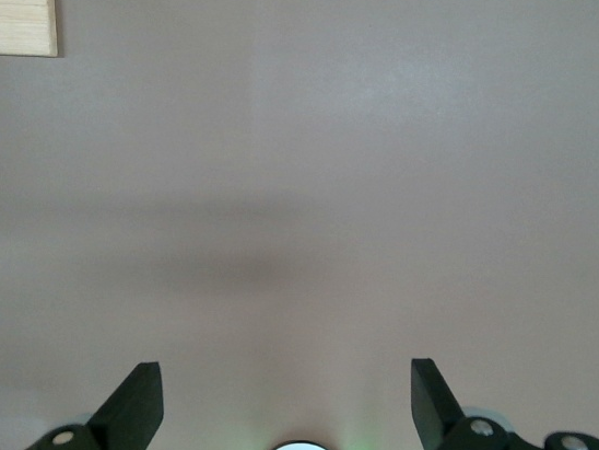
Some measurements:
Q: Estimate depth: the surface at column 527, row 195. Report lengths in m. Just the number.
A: 0.612
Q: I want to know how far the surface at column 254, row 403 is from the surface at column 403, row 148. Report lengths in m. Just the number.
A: 0.475
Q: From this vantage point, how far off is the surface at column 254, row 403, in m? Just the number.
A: 0.708
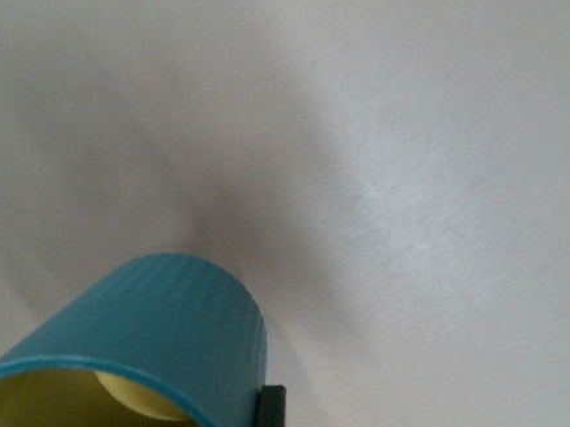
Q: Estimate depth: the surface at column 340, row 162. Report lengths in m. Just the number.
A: 0.216
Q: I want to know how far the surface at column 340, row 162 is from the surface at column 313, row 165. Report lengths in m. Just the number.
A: 0.012
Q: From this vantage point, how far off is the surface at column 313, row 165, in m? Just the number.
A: 0.216
